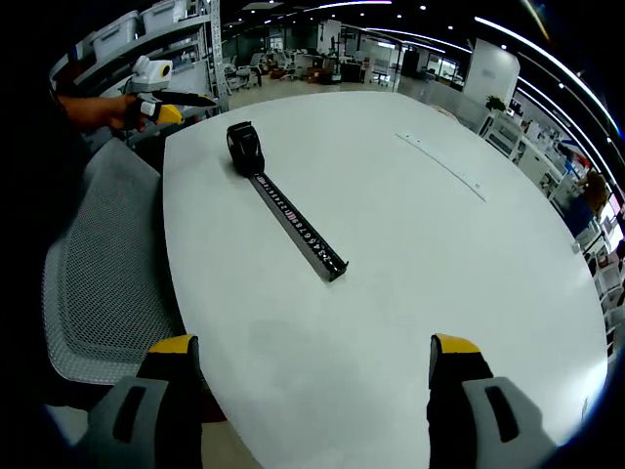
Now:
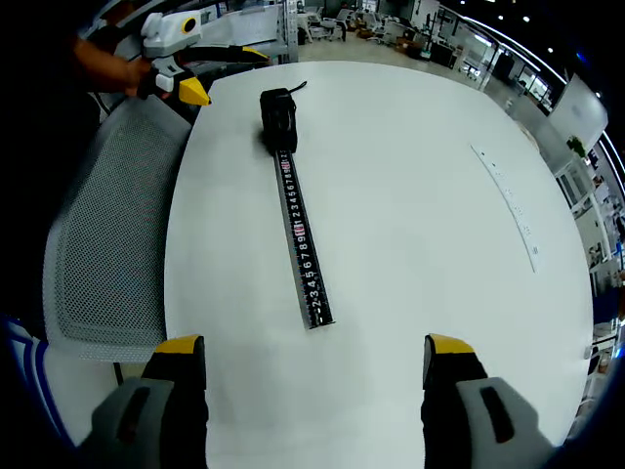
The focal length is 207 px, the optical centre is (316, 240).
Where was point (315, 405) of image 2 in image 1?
[365, 351]
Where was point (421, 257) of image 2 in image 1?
[387, 212]
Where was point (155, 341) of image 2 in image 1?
hidden
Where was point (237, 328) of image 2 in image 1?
[266, 309]
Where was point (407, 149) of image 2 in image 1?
[347, 150]
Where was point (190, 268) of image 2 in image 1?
[202, 275]
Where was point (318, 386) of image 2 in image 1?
[359, 331]
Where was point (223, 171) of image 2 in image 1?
[207, 197]
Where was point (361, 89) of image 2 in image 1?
[296, 117]
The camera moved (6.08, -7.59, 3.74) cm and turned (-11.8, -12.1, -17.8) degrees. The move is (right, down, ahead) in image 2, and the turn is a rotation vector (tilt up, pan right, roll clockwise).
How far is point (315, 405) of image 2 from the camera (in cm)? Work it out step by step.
In image 1: (365, 351)
Lens distortion: too large to triangulate
Depth ≈ 16.1 cm
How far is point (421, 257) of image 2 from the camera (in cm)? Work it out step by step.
In image 1: (387, 212)
Lens distortion: too large to triangulate
Depth ≈ 22.5 cm
